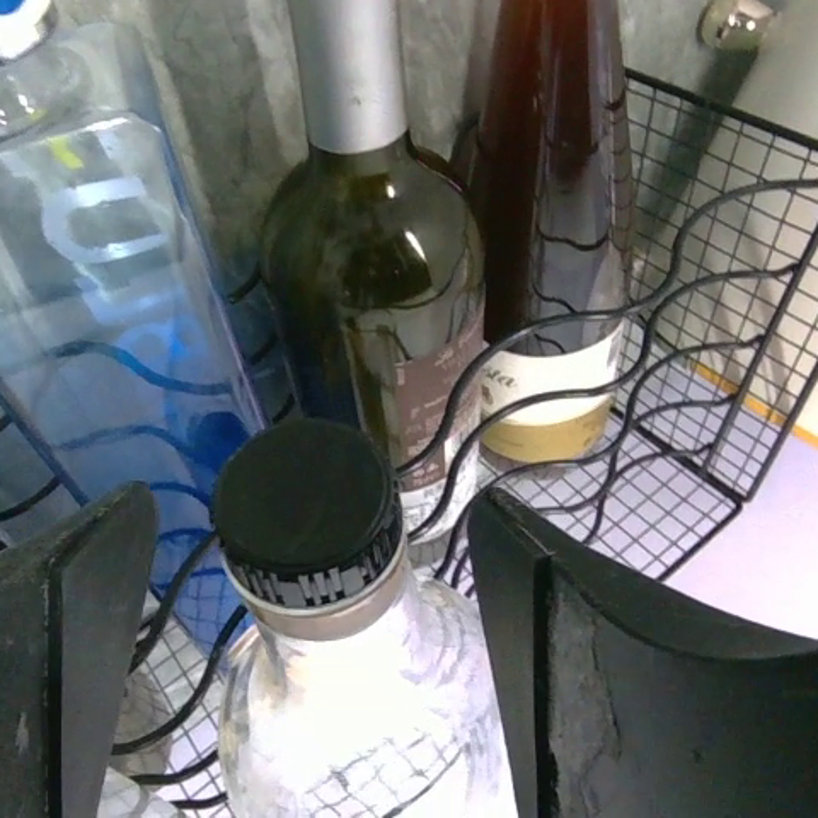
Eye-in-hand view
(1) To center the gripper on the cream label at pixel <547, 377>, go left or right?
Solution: right
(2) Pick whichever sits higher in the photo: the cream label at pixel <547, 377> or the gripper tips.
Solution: the cream label at pixel <547, 377>
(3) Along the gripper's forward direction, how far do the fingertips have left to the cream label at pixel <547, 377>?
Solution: around 0.137 m
